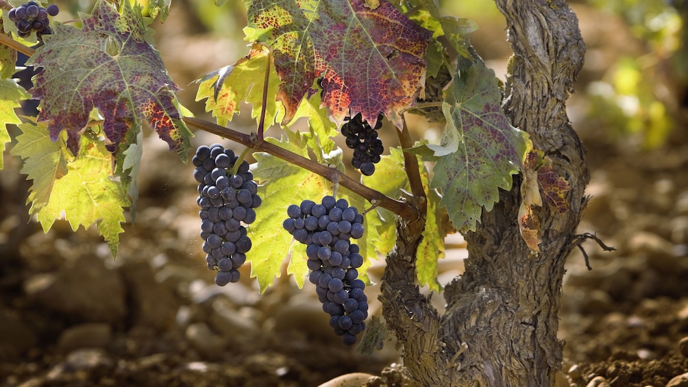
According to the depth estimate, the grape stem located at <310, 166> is 112 centimetres from the camera.
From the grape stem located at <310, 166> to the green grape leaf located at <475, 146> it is 19 centimetres.
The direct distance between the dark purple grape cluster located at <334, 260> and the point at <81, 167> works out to 33 centimetres.
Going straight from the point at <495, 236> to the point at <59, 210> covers 53 centimetres.
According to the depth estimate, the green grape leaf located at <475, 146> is 115 centimetres from the camera.
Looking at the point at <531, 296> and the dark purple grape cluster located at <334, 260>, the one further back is the point at <531, 296>.
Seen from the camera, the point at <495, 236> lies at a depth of 128 centimetres.
